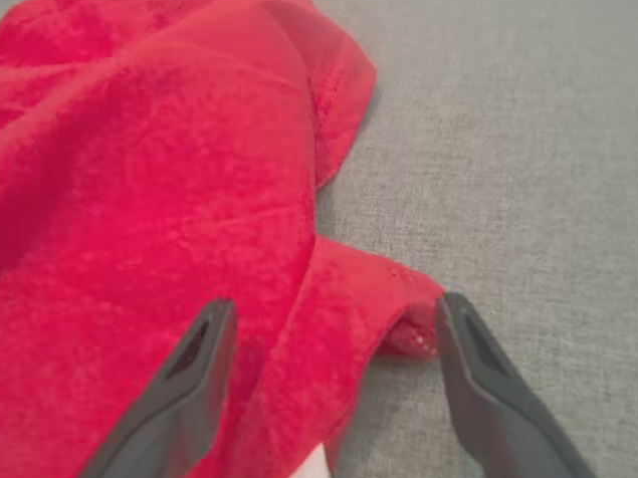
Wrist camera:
**In this picture, how far from the camera is the spot at pixel x=612, y=300? A rough figure will do.**
Looks like 12 cm.

**Which object has the greater depth, the spot at pixel x=67, y=56 or the spot at pixel x=618, y=360?**
The spot at pixel x=67, y=56, it's more distant.

**What depth does the camera see the spot at pixel x=556, y=75 at? A rough figure will do.**
I'd say 18 cm.

**In this image, which is closer: the spot at pixel x=205, y=84 or the spot at pixel x=425, y=445?**
The spot at pixel x=425, y=445 is in front.

**Find the depth of the spot at pixel x=399, y=198. A rough figure will do.**
It's 16 cm away.

**Estimate the real-world distance between the spot at pixel x=399, y=198 and the spot at pixel x=67, y=56. A rough figure will do.**
Around 16 cm.

**From the spot at pixel x=205, y=84, how far is the spot at pixel x=556, y=75? A rough figure will do.**
Around 13 cm, point to point.

**Length of the straight line joining the spot at pixel x=618, y=360 and the spot at pixel x=425, y=445? A rough figure will do.**
approx 5 cm

